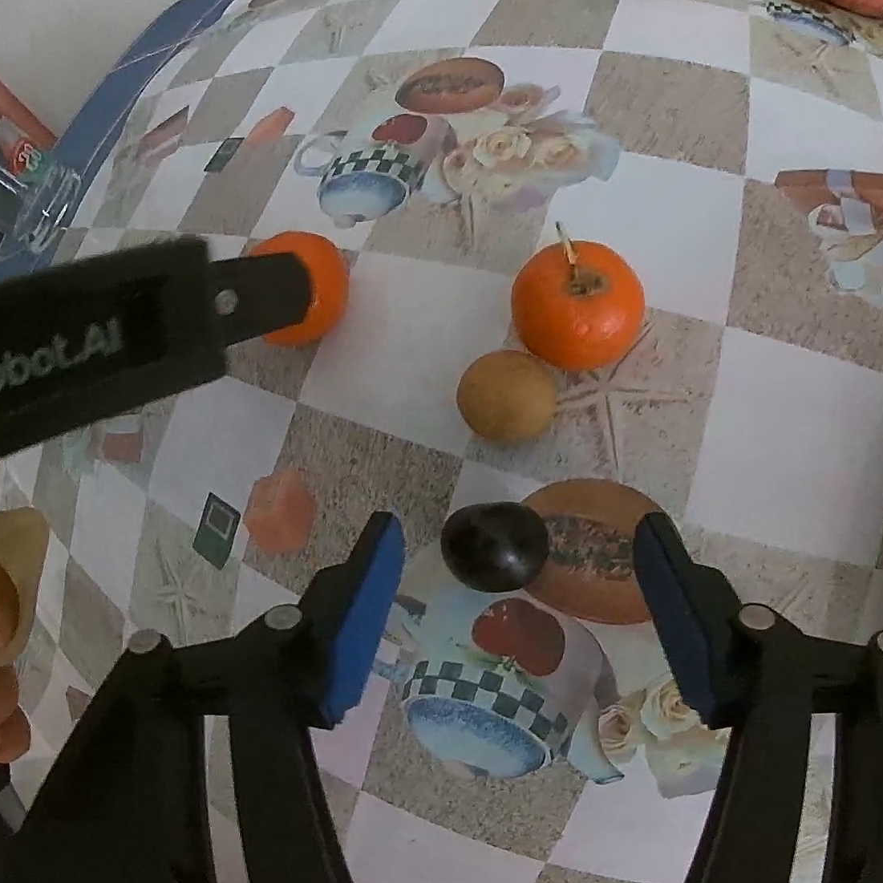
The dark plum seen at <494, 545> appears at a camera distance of 12 centimeters.
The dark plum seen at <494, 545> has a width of 3 centimeters.
